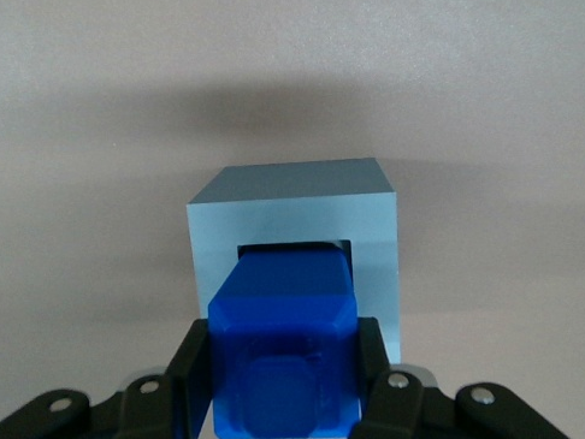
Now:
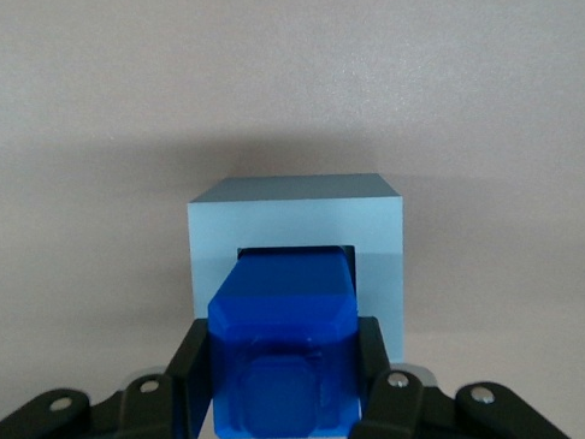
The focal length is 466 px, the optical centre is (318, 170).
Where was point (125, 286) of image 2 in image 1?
[132, 267]
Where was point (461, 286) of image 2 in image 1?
[459, 267]
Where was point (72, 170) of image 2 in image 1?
[75, 156]
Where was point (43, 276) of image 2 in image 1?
[53, 257]
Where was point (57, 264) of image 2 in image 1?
[65, 246]
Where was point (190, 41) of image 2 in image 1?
[187, 26]
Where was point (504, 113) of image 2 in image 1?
[507, 97]
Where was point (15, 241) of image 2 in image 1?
[24, 224]
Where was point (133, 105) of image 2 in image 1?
[131, 91]
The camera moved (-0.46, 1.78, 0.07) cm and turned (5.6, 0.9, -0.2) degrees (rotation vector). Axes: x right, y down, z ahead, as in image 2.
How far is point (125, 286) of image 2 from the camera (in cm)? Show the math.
Same point in image 1: (132, 267)
Lens distortion: small
With the camera's turn undone = (132, 267) rotated by (-5.6, -0.9, 0.2) degrees = (118, 316)
Parallax in y = 316 - 286 = 30 px
Pixels from centre = 316 - 170 = 146 px
Depth = (focal length × move down - pixels from centre × move ahead) / parallax = (466 × 1.78 - 146 × 0.07) / 30 = (829.48 - 10.22) / 30 = 819.26 / 30 = 27.3 cm
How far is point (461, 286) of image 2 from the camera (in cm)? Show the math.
Same point in image 1: (459, 267)
Lens distortion: small
With the camera's turn undone = (459, 267) rotated by (-5.6, -0.9, 0.2) degrees = (454, 316)
Parallax in y = 316 - 286 = 30 px
Pixels from centre = 316 - 170 = 146 px
Depth = (focal length × move down - pixels from centre × move ahead) / parallax = (466 × 1.78 - 146 × 0.07) / 30 = (829.48 - 10.22) / 30 = 819.26 / 30 = 27.3 cm
